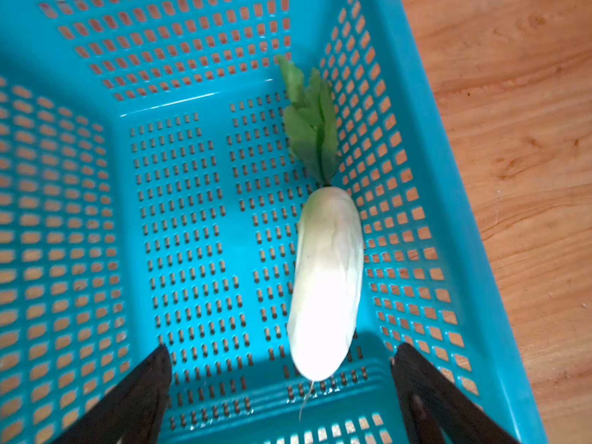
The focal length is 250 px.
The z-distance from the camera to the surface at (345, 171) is 209 mm.
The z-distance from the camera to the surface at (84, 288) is 175 mm.
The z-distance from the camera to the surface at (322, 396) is 210 mm.
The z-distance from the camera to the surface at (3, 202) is 138 mm.
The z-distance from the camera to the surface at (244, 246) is 222 mm.
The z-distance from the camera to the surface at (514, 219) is 236 mm.
